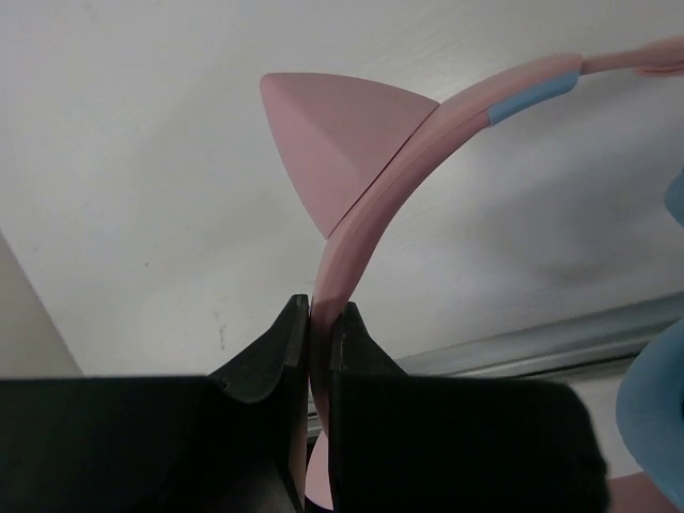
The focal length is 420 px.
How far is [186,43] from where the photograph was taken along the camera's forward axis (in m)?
0.330

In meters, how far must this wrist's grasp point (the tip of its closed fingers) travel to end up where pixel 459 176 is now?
0.169

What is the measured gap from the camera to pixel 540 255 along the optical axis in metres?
0.272

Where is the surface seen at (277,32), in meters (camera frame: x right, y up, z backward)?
(-0.046, 0.162, -0.297)

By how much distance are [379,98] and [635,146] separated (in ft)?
0.635

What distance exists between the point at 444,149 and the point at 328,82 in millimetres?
39

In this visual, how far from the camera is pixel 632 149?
0.234m

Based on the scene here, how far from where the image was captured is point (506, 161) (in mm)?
263

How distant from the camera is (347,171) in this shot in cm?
11.5

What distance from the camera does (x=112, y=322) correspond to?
0.478m

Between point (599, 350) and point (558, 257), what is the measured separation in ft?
0.227

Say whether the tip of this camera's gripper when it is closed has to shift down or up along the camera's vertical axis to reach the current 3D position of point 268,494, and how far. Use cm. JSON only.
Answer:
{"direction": "down", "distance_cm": 2.1}

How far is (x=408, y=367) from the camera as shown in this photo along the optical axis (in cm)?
33.9

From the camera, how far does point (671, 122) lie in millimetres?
224

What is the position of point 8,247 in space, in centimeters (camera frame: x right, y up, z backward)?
(-41.7, 1.6, -51.8)

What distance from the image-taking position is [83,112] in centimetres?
39.8

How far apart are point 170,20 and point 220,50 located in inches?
2.08

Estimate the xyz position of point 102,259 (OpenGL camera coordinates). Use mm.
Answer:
(-260, 1, -451)

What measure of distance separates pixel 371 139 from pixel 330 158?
1.2 cm

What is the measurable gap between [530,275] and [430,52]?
0.516 feet

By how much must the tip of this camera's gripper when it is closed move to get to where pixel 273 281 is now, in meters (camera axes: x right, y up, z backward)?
(-0.054, -0.002, -0.216)

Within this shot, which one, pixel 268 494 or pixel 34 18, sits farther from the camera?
pixel 34 18

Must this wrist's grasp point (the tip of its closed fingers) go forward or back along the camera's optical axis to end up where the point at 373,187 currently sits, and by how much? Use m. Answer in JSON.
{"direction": "back", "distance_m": 0.036}

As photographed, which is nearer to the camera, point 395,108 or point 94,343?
point 395,108

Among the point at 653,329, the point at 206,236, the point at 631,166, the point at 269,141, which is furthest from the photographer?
the point at 206,236

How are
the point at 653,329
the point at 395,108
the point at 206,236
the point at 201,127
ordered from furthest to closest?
the point at 206,236, the point at 201,127, the point at 653,329, the point at 395,108

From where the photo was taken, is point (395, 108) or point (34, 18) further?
point (34, 18)
